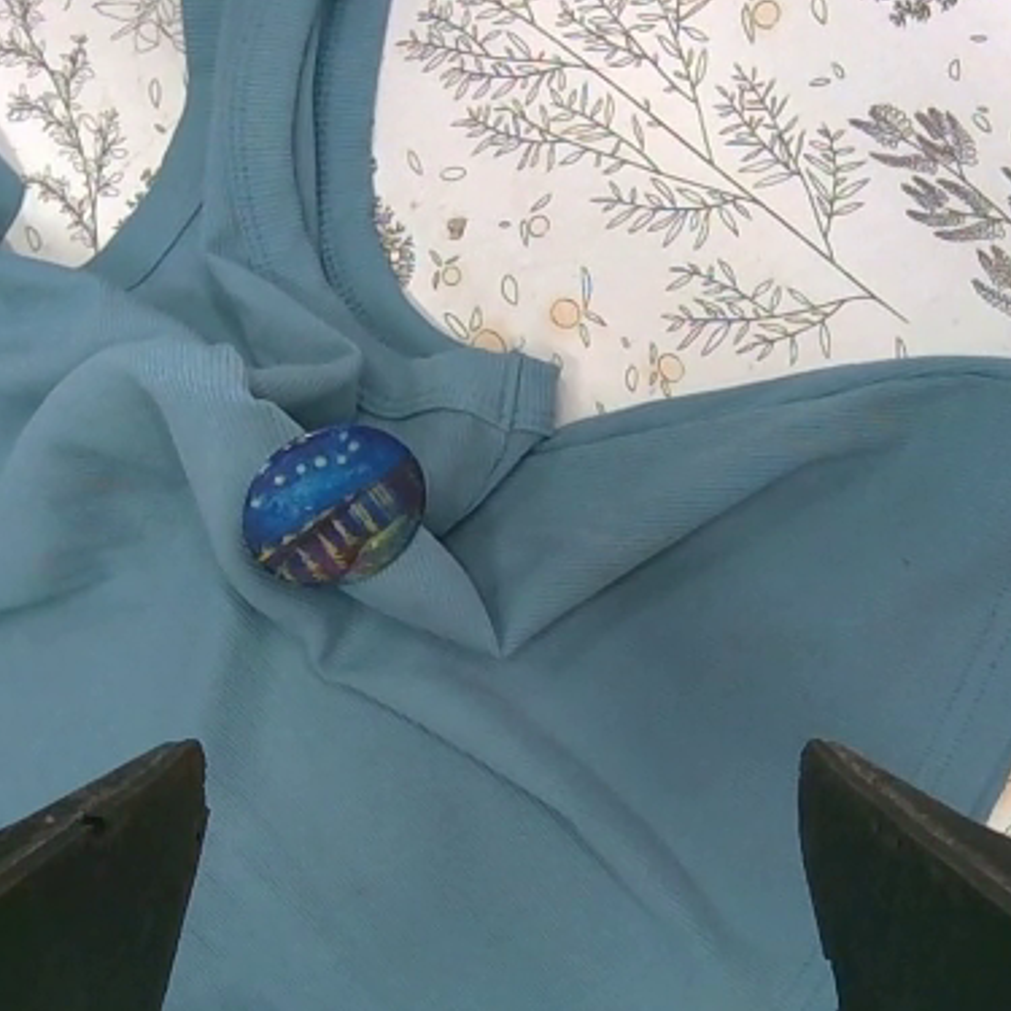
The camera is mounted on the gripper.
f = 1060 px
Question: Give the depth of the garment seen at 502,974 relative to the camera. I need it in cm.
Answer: 30.4

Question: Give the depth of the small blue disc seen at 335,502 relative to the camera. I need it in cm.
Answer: 24.3

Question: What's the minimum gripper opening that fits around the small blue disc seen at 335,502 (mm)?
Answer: 42

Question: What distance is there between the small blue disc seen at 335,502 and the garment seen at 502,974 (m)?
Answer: 0.147

